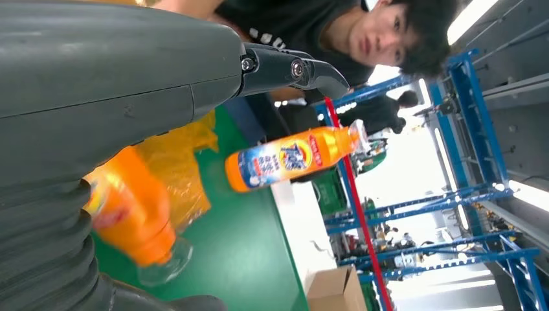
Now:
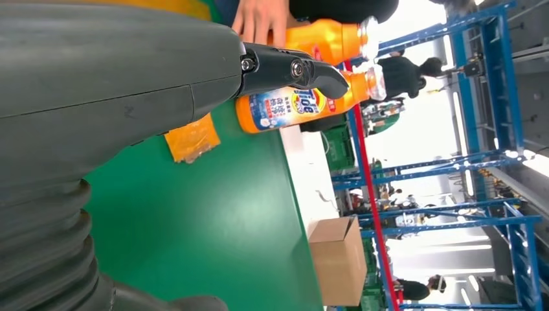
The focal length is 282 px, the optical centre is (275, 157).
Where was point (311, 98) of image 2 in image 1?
[298, 154]
